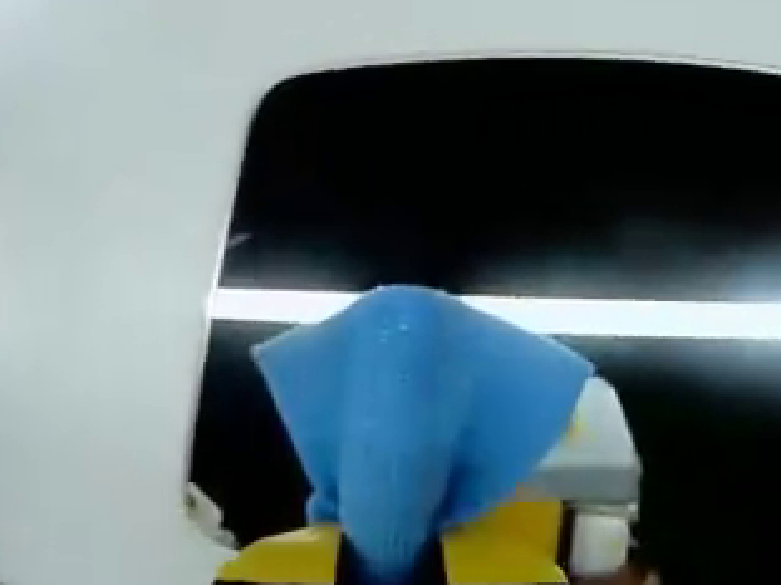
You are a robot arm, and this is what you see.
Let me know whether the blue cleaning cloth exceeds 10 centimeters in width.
no
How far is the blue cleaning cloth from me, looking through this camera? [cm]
roughly 10.0 centimeters
